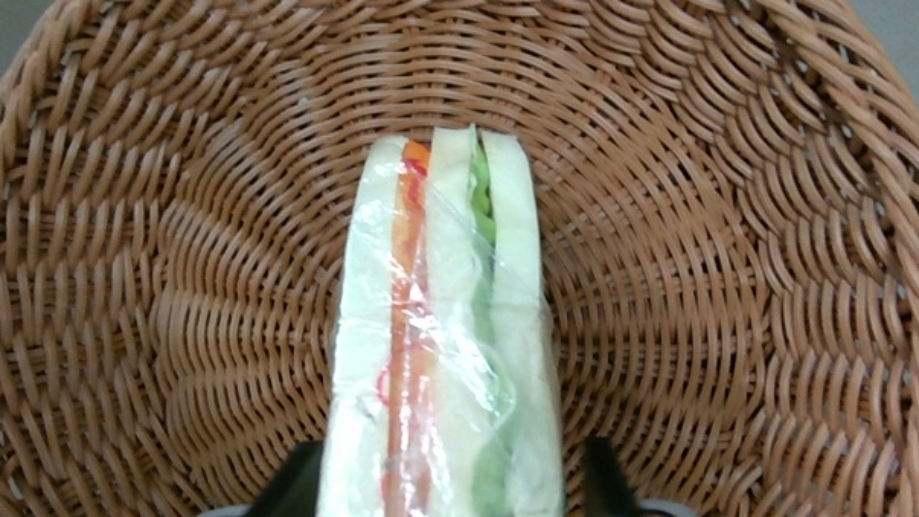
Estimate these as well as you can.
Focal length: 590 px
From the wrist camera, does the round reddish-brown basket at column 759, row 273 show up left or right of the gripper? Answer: right
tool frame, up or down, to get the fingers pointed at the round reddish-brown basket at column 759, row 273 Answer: up
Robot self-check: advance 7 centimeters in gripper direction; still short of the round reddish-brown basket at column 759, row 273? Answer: no
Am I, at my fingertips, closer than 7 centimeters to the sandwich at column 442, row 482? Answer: yes
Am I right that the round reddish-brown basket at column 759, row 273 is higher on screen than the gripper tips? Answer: yes
